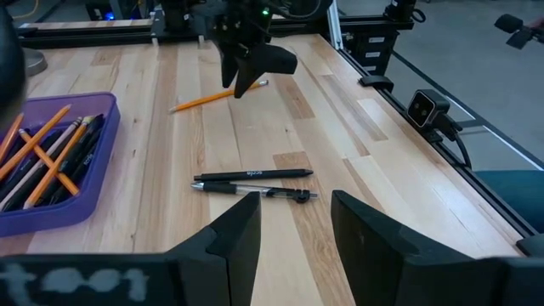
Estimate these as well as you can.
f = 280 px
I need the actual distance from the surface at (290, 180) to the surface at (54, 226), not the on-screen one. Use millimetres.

Around 254 millimetres, point to point.

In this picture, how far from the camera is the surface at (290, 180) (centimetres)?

It's about 34.2 centimetres away.

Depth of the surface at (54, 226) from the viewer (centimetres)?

The depth is 27.5 centimetres.

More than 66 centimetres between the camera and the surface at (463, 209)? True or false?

False.

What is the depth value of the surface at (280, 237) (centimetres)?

About 28.3 centimetres from the camera.

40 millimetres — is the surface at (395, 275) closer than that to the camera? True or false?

False.

